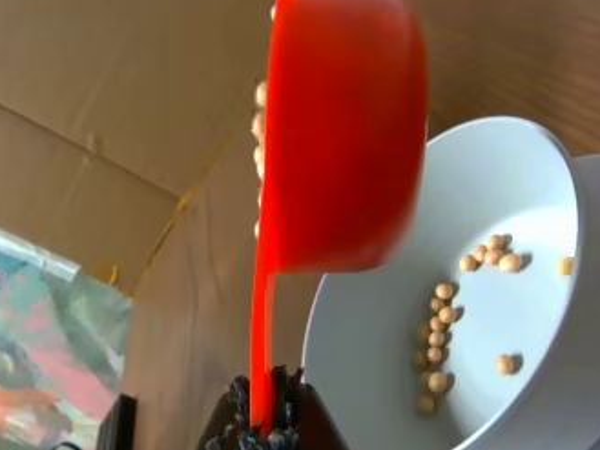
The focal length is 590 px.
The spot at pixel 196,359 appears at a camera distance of 60.0 cm.
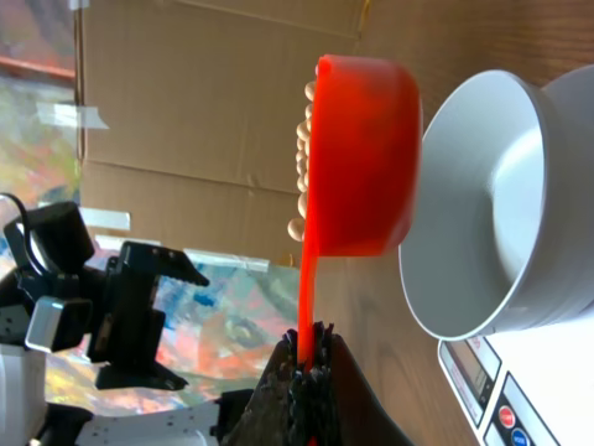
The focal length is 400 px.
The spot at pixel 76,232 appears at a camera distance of 41.3 cm.
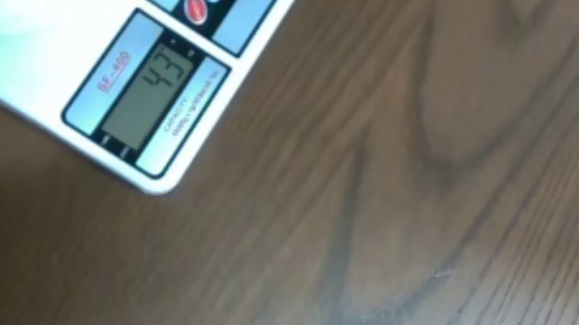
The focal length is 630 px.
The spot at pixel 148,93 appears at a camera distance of 29.7 cm.
